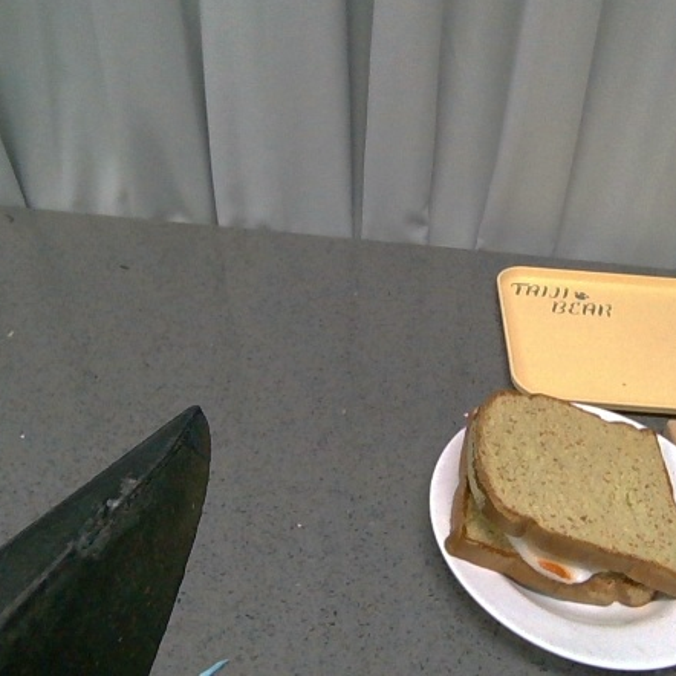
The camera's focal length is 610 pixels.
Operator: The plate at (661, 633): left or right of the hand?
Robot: right
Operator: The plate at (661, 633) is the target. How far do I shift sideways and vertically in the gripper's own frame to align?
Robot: right: 133 mm, down: 255 mm
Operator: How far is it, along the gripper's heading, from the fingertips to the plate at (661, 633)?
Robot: 125 mm
